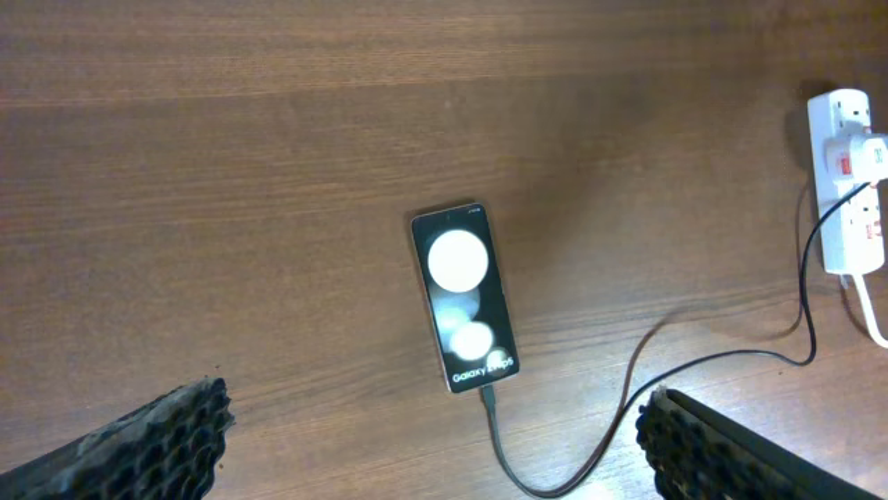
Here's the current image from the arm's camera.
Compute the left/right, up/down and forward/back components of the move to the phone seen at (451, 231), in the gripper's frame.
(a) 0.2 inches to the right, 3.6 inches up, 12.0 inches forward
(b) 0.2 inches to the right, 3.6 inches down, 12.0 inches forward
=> b
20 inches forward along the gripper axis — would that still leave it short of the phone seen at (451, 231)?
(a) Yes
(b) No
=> b
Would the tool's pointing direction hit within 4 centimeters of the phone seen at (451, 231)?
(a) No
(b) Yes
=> a
